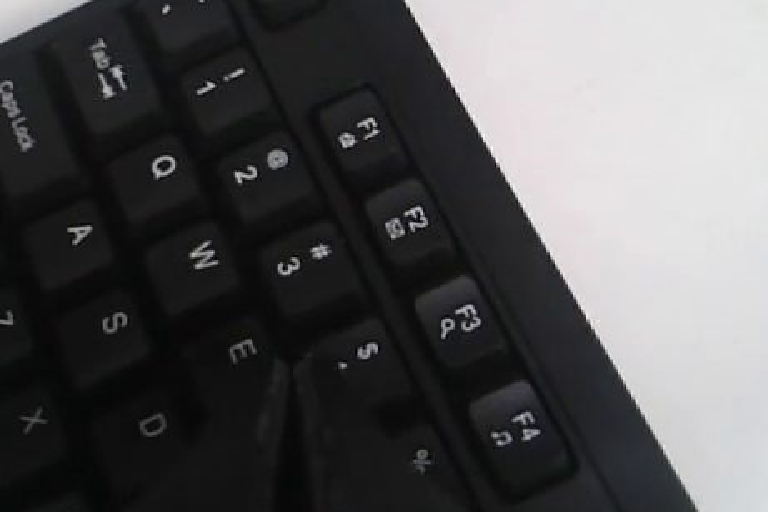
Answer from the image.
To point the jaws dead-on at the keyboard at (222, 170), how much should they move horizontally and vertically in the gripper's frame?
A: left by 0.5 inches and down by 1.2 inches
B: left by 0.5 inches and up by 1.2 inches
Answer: B
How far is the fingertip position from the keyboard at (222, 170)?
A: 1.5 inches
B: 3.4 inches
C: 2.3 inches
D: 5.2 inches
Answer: C
